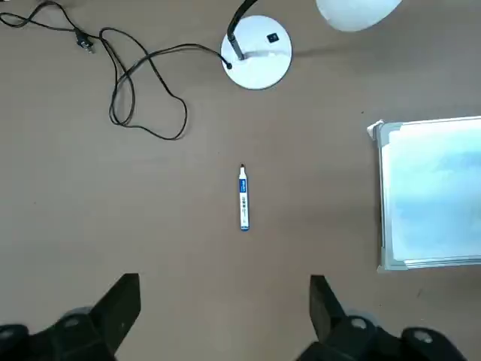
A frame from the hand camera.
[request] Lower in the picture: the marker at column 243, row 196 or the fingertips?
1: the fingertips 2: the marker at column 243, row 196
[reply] 1
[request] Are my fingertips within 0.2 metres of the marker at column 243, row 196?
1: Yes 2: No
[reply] 2
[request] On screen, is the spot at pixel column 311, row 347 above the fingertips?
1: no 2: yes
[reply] 1
